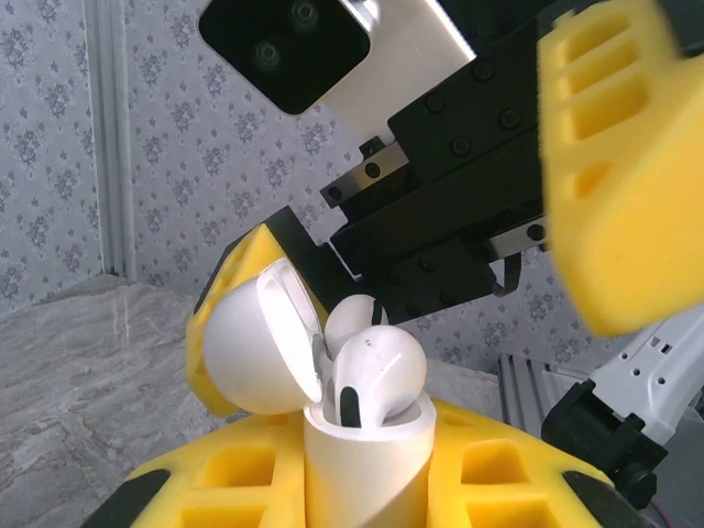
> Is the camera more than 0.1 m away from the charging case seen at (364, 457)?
No.
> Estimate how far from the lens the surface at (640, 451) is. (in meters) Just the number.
0.346
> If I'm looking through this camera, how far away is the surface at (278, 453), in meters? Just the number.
0.067
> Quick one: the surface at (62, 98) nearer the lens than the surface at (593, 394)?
No.
